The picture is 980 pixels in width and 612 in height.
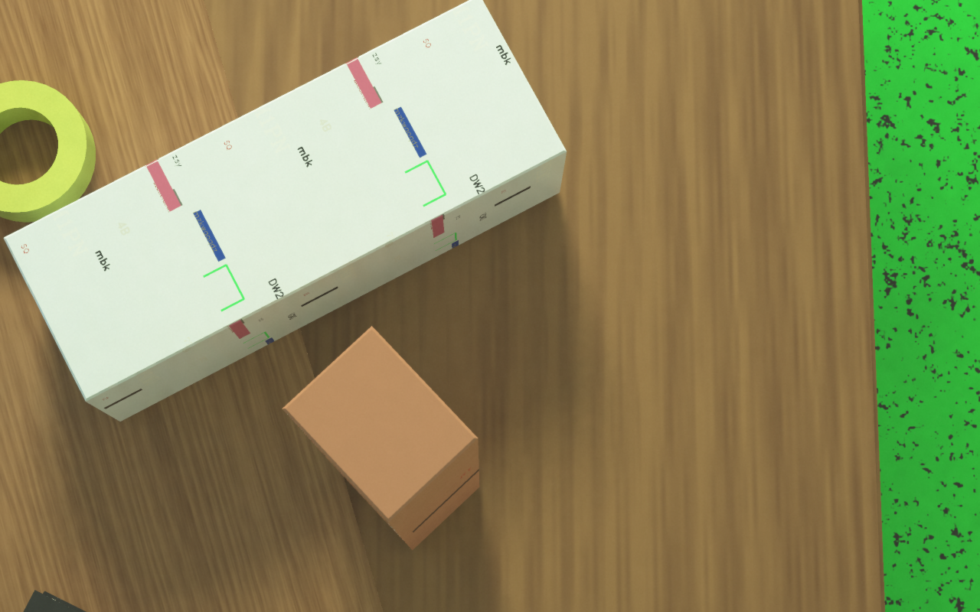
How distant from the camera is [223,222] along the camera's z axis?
0.725m

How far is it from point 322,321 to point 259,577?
10.6 cm

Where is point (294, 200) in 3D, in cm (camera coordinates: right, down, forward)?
(-7.3, -3.9, 72.6)

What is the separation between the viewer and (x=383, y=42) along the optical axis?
0.810m

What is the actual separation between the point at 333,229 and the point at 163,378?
0.090m

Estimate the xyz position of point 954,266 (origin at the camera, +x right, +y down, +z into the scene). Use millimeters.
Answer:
(374, -32, 1566)

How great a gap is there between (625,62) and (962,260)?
82.7 centimetres

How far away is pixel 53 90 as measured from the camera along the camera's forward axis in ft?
2.579

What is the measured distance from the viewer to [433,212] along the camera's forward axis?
72.6cm

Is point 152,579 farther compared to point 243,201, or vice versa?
point 152,579

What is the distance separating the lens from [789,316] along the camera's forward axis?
791 millimetres

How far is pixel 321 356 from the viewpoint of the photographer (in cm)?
78.8

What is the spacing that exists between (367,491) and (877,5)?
1.125 m

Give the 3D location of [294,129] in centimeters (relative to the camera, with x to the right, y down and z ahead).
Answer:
(-7.4, -6.6, 73.1)

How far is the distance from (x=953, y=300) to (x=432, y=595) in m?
0.891

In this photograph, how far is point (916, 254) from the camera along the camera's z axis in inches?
61.71

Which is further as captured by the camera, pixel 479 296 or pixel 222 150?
pixel 479 296

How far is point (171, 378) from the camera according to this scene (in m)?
0.753

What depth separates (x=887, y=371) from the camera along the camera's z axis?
1.552 m
